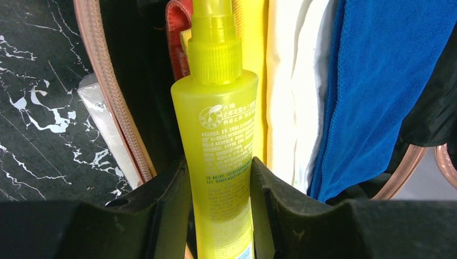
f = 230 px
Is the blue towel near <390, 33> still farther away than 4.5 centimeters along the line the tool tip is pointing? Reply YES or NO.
YES
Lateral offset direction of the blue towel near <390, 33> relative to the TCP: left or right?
right
